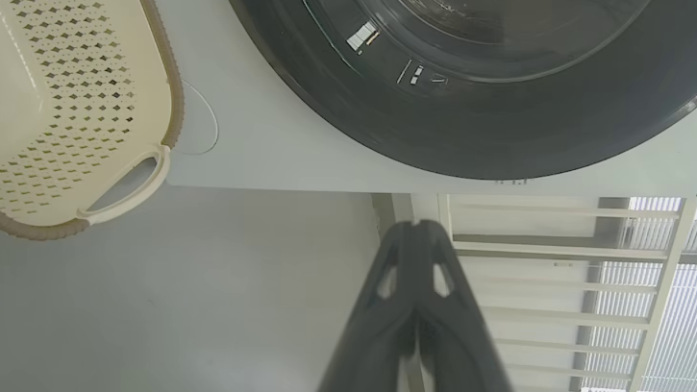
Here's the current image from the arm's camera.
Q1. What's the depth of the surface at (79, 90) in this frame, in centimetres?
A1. 47.7 centimetres, roughly.

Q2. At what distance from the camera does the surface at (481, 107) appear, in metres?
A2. It's 0.401 metres away.

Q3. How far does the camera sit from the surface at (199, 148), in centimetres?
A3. 55.8 centimetres from the camera.

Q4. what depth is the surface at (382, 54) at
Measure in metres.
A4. The surface at (382, 54) sits about 0.402 metres away.

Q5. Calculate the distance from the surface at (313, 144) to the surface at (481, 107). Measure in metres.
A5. Close to 0.189 metres.

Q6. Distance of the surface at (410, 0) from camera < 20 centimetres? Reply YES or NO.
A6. NO

